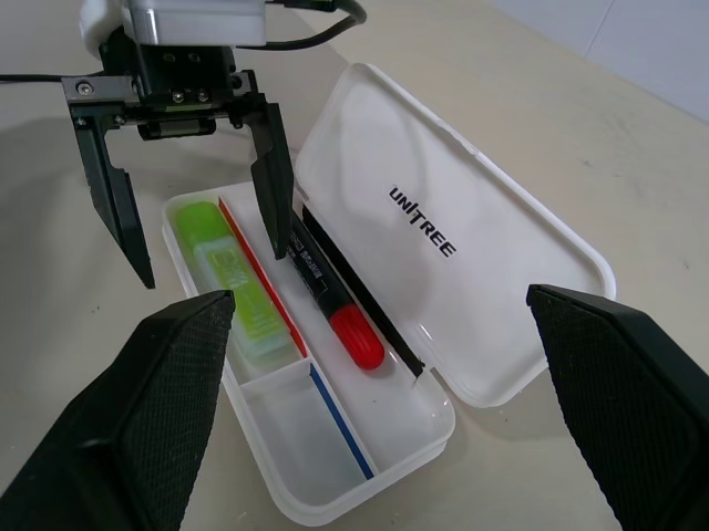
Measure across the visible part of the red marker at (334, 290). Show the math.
Actual span ~ 1.9 cm
Edges: (316, 302), (344, 284)
Span in the image = sqrt((344 - 316)**2 + (302 - 284)**2) = 33 px
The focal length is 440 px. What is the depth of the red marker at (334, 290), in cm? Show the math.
Distance = focal length * actual span / span in the image = 440 * 1.9 / 33 = 25.3 cm
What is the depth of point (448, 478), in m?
0.197
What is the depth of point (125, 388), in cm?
6.1
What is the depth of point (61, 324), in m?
0.222
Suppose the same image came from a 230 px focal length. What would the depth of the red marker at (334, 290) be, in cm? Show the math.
Distance = focal length * actual span / span in the image = 230 * 1.9 / 33 = 13.2 cm
